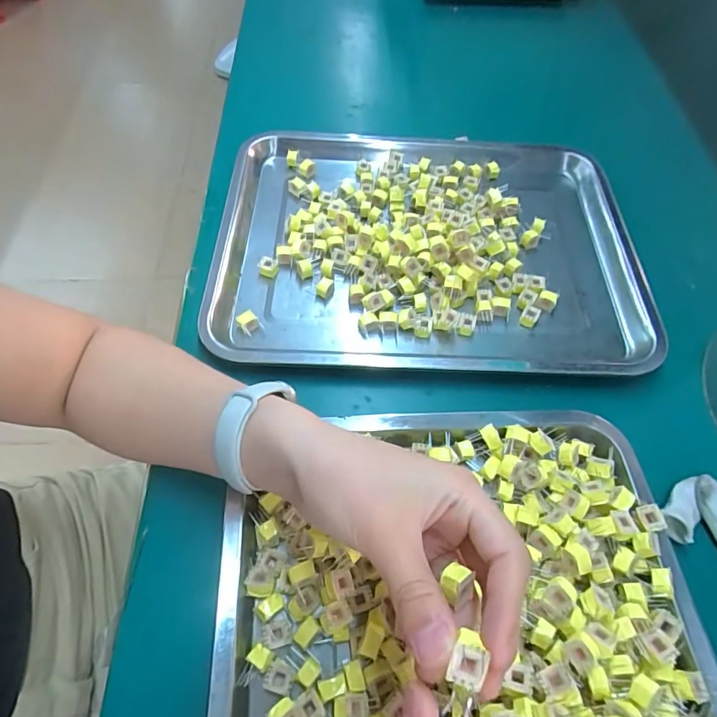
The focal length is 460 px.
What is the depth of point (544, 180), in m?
0.43
